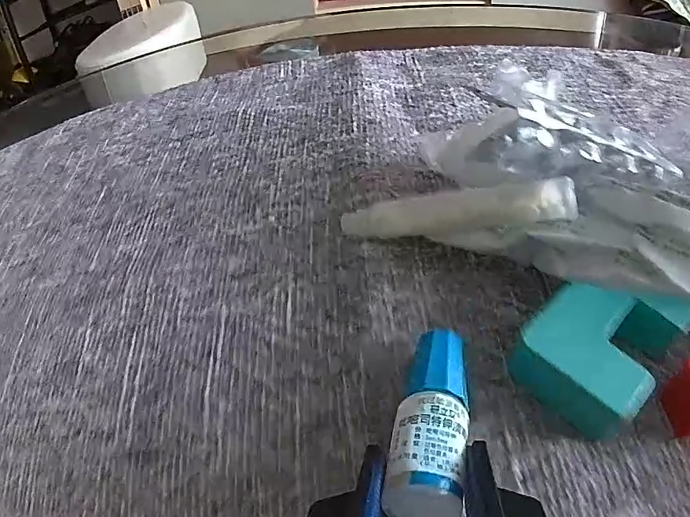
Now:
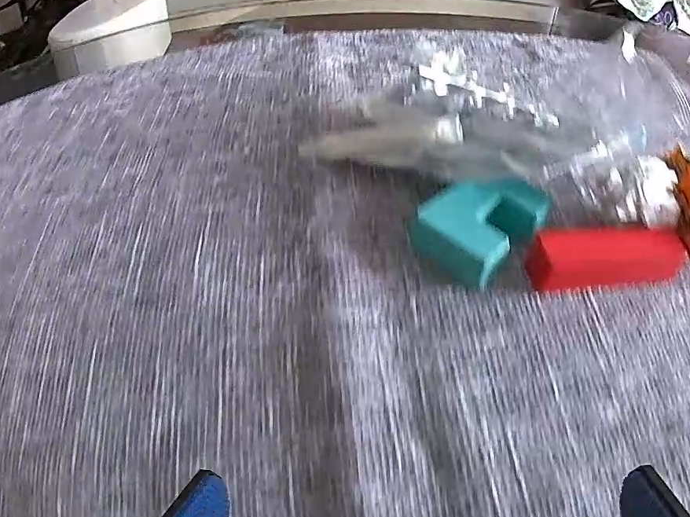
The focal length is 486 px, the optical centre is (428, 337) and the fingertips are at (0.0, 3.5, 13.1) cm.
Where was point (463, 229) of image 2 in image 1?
[587, 358]
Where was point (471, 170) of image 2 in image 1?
[590, 260]
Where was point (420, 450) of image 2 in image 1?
out of view
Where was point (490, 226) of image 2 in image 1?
[621, 349]
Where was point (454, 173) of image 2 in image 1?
[565, 263]
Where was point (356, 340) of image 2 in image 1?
out of view
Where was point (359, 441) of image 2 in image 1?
out of view
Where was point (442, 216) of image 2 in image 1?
[556, 337]
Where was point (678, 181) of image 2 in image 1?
out of view
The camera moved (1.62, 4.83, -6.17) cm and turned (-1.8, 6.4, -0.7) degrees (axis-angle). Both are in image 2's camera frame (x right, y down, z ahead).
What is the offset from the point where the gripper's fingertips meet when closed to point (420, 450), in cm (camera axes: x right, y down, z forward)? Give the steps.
Match in image 1: out of view, so can't triangulate
Depth: about 16.6 cm
Right of the camera = (x - centre x) * depth / focal length = (420 - 428) * 16.6 / 486 = -0.3 cm
Down from the camera = (y - centre y) * depth / focal length = (450 - 337) * 16.6 / 486 = 3.9 cm
From the fingertips = (right, down, depth) - fingertips = (-0.3, 3.9, 16.6) - (0.0, 3.5, 13.1) = (-0.3, 0.4, 3.5) cm
Would closing now pinch that exact spot? no
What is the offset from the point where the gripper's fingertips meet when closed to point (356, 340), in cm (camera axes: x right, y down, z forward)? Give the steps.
Match in image 1: out of view, so can't triangulate
Depth: about 18.5 cm
Right of the camera = (x - centre x) * depth / focal length = (356 - 428) * 18.5 / 486 = -2.7 cm
Down from the camera = (y - centre y) * depth / focal length = (340 - 337) * 18.5 / 486 = 0.1 cm
From the fingertips = (right, down, depth) - fingertips = (-2.7, 0.1, 18.5) - (0.0, 3.5, 13.1) = (-2.7, -3.4, 5.4) cm
Would closing now pinch that exact spot? no
